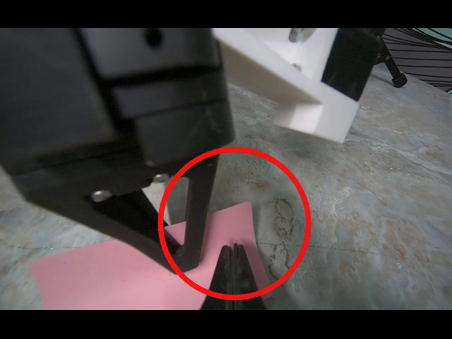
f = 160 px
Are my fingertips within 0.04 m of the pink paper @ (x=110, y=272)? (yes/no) no
